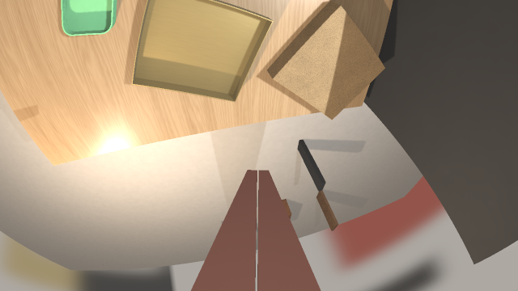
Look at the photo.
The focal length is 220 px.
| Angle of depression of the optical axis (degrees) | 41 |
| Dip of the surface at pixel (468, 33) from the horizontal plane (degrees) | 90 |
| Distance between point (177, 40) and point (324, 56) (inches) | 12.1 |
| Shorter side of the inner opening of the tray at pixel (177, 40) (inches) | 7.7 |
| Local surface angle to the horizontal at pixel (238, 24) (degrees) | 0 |
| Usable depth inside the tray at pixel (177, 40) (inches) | 1.1 |
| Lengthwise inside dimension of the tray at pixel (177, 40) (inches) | 9.0 |
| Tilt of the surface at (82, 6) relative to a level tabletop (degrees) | 0 |
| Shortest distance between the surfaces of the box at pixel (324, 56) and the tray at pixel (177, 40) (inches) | 2.0 |
